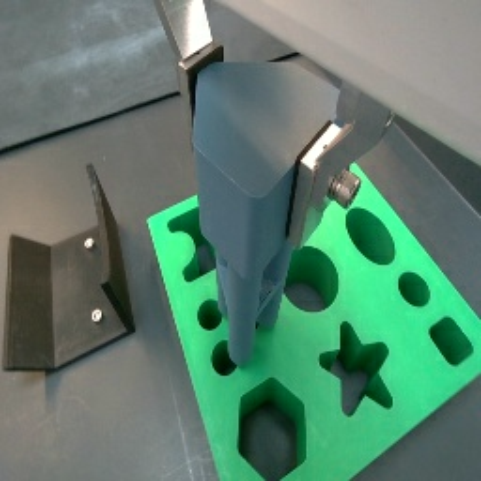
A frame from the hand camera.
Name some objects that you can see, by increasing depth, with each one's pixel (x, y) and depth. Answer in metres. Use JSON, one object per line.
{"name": "green shape sorting board", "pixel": [393, 341], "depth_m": 0.239}
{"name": "black angled bracket", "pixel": [68, 299], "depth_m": 0.317}

